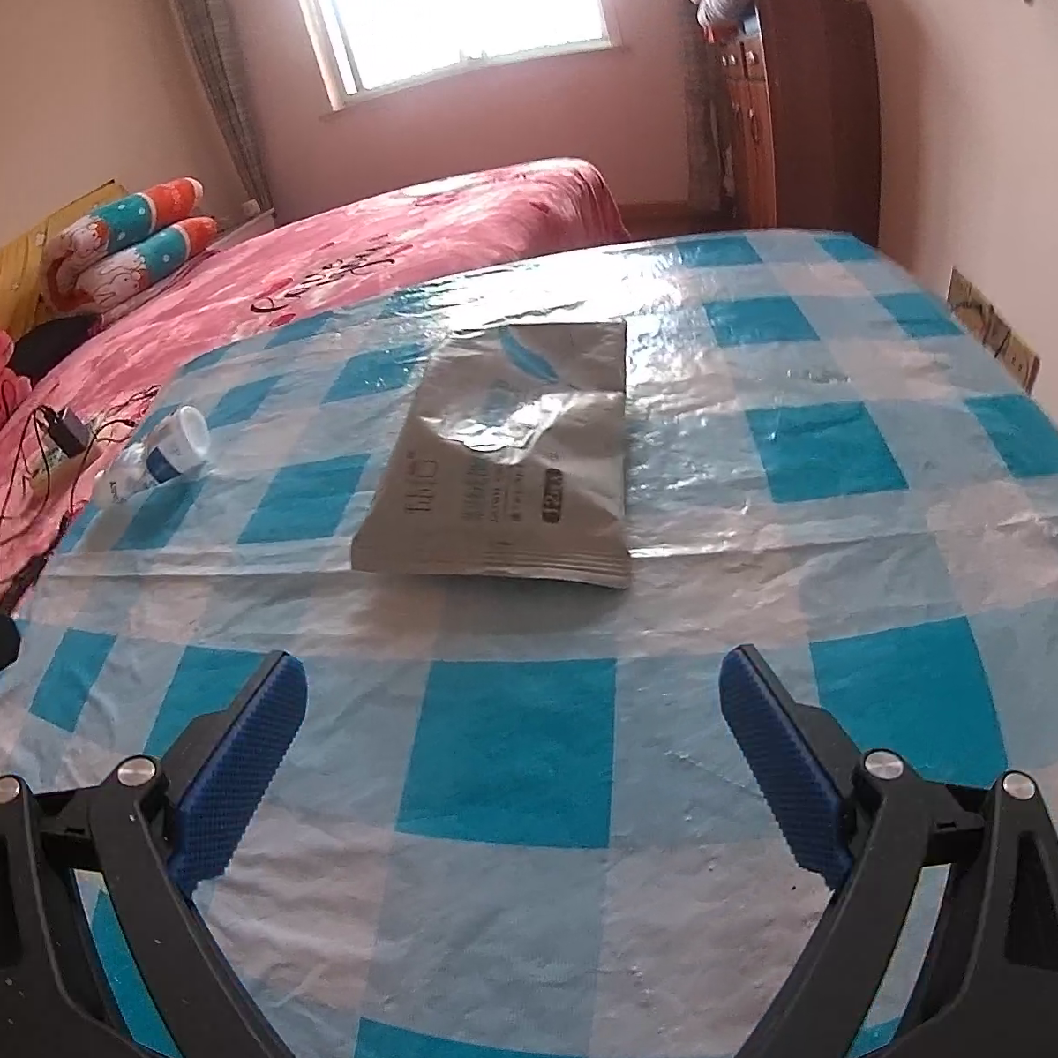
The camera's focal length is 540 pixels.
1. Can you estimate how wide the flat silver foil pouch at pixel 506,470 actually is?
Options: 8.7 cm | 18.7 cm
8.7 cm
